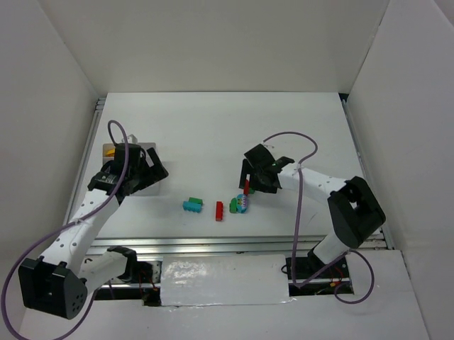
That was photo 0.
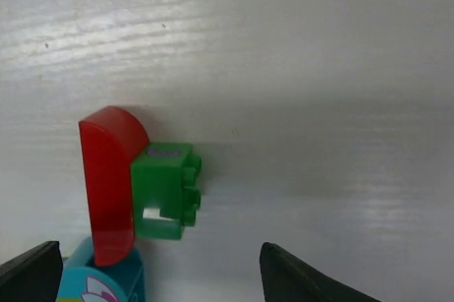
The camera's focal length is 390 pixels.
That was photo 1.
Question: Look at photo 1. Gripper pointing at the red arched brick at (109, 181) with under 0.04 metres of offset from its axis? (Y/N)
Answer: Y

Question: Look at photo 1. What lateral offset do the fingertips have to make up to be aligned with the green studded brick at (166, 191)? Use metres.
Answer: 0.003 right

